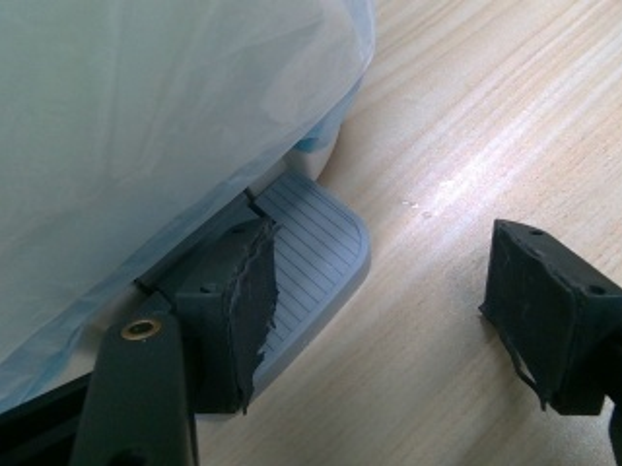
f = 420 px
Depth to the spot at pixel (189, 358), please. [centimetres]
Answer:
~6.8 centimetres
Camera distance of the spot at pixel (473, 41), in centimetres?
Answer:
~16.0 centimetres
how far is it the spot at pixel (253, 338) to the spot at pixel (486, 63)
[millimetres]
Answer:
~133 millimetres
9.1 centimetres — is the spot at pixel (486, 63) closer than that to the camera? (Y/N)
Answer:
N
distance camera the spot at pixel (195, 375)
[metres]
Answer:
~0.071 metres
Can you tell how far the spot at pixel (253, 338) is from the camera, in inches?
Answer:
~3.3 inches
